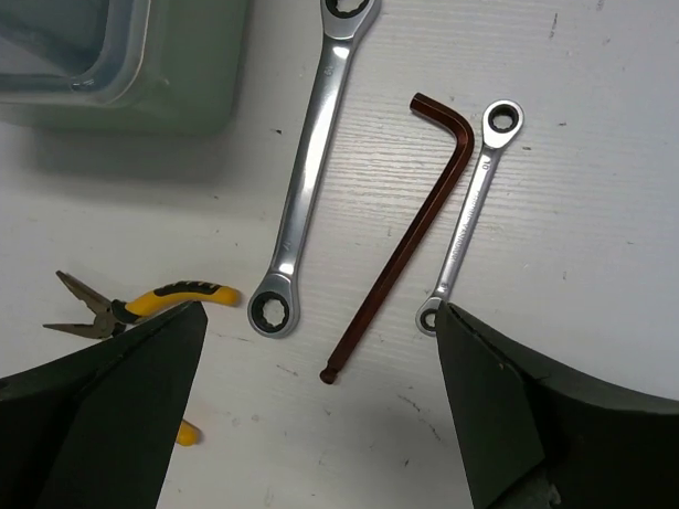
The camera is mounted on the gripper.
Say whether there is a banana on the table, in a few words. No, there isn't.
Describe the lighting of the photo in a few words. Fairly dim, with soft shadows.
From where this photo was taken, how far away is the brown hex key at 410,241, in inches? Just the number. 9.9
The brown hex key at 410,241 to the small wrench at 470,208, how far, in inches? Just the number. 1.5
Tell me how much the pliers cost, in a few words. Can't tell from the photo.
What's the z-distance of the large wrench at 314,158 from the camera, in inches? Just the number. 10.7
